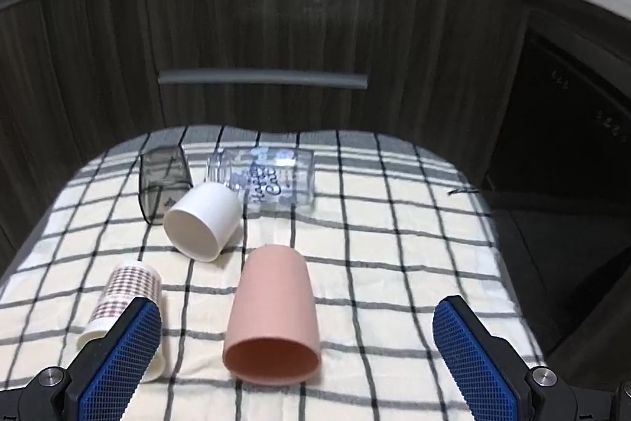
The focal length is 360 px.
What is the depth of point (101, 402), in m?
0.07
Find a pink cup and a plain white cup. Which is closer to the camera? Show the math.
Pink cup: at (274, 320), depth: about 24.3 cm
Plain white cup: at (203, 223), depth: about 33.6 cm
Depths: 24.3 < 33.6
Closer to the camera: pink cup
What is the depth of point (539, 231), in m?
0.71
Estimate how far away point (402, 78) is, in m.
0.91
